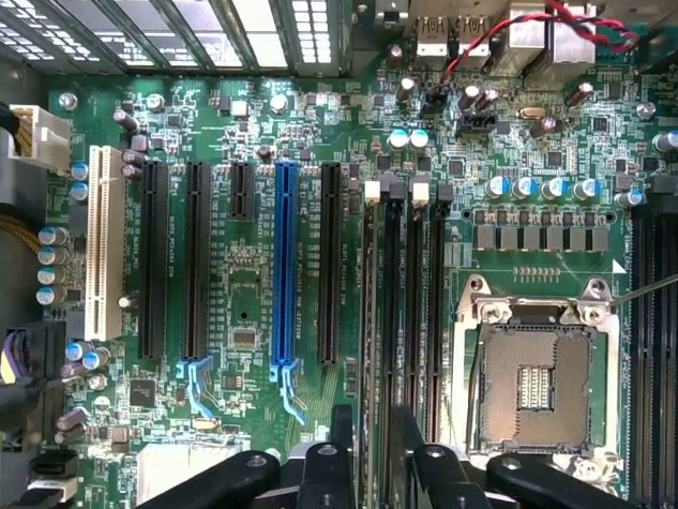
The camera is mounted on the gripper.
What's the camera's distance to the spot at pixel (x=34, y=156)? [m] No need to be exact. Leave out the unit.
0.18
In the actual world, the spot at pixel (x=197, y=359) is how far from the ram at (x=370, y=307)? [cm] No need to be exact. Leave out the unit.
8
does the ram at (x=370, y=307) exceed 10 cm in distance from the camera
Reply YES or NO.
YES.
